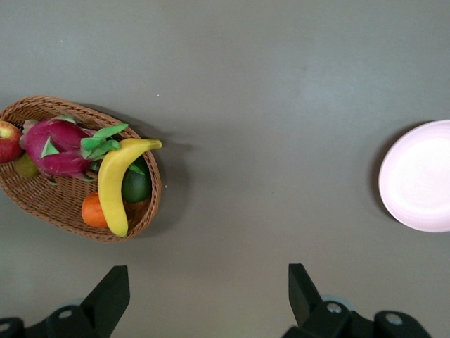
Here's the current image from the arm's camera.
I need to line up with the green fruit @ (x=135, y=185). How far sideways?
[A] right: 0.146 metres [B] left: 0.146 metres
B
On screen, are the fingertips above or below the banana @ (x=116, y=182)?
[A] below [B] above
A
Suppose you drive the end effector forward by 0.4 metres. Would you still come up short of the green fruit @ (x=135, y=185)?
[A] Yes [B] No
B
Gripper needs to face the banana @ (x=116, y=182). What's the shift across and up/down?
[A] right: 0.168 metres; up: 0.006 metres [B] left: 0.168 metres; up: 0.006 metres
B
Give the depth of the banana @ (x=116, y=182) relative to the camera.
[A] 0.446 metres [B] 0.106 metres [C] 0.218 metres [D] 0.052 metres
A
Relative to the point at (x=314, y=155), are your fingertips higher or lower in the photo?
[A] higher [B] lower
B
